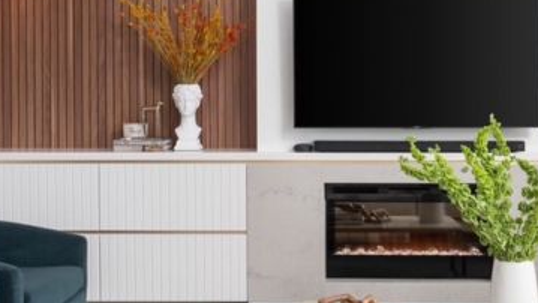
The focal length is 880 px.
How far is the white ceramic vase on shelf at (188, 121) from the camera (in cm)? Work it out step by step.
Edge pixels: (187, 83), (187, 151)
True size: about 34.8 cm
Size in the image = 151 - 83 = 68 px
Distance from the camera = focal length * true size / size in the image = 880 * 34.8 / 68 = 450.4 cm
